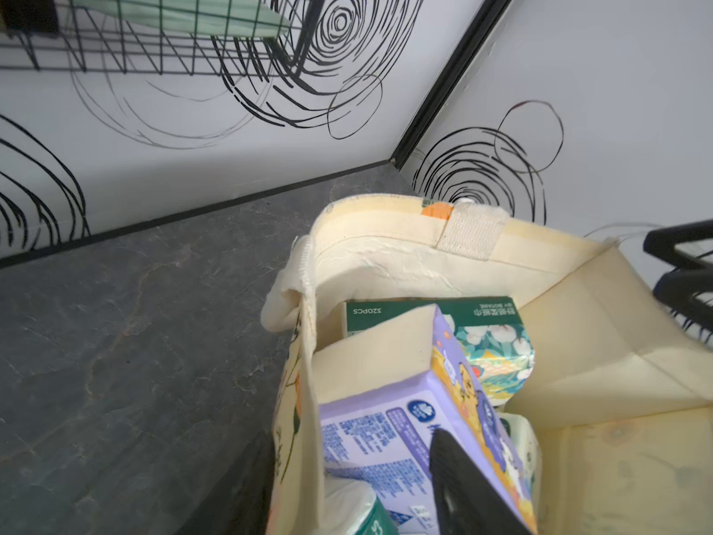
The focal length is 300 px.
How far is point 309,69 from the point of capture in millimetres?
414

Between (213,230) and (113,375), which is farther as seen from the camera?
(213,230)

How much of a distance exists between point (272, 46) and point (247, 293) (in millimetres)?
285

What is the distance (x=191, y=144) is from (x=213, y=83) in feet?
0.26

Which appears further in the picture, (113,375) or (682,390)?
(113,375)

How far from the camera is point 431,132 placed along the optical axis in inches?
27.54

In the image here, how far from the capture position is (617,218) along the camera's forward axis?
0.52 m

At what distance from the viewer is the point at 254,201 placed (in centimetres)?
48.9

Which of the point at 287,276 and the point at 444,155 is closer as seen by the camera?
the point at 287,276

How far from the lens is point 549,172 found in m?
0.56

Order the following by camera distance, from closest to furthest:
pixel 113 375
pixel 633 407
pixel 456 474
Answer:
1. pixel 456 474
2. pixel 633 407
3. pixel 113 375

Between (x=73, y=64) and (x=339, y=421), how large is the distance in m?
0.35

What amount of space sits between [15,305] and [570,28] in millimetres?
802

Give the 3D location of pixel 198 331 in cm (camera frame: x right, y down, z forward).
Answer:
(-18.8, 7.1, 35.6)

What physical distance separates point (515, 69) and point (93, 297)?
0.72m

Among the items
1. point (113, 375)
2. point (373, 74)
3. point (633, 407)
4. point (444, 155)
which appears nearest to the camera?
point (633, 407)

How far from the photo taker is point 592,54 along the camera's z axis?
0.47 meters

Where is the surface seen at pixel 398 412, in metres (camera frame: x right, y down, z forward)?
(0.019, 0.061, 0.135)

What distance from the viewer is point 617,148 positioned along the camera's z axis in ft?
1.60

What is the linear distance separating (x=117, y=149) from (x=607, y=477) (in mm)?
555

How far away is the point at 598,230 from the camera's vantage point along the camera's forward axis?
1.775 feet

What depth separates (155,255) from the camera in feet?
1.25

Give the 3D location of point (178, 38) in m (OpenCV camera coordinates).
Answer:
(-0.173, -0.208, 0.293)
